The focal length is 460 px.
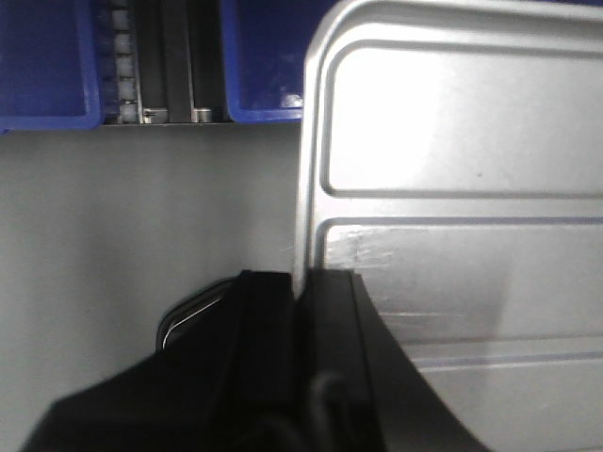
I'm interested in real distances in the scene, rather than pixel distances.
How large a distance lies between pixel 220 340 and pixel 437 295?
82 millimetres

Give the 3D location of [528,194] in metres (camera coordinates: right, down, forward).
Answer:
(0.071, -0.003, 0.139)

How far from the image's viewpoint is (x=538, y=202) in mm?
140

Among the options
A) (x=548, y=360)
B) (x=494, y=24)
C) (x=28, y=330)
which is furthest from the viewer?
(x=28, y=330)

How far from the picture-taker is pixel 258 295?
108 millimetres

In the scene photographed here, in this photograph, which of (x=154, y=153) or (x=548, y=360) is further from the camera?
(x=154, y=153)

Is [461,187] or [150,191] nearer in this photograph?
[461,187]

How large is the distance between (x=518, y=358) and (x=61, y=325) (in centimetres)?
95.3

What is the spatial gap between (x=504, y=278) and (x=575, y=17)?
0.255ft

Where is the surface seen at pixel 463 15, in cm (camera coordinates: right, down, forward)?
(4.6, -5.1, 12.5)

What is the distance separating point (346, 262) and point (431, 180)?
34 mm

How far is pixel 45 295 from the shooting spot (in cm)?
92.2

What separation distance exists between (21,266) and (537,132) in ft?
3.261

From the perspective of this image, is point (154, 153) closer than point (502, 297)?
No

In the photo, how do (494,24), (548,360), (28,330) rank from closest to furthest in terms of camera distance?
(494,24) < (548,360) < (28,330)

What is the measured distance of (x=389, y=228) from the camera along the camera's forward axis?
0.445 feet

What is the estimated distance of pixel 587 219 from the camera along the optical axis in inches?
5.66

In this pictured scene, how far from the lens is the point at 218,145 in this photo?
0.937 meters

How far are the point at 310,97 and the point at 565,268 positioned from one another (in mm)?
97

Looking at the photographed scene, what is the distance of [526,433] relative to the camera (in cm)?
16.9

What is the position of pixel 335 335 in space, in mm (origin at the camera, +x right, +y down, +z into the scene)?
(9, 25, 90)

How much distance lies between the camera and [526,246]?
0.143 metres

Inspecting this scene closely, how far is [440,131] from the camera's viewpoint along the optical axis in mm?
132
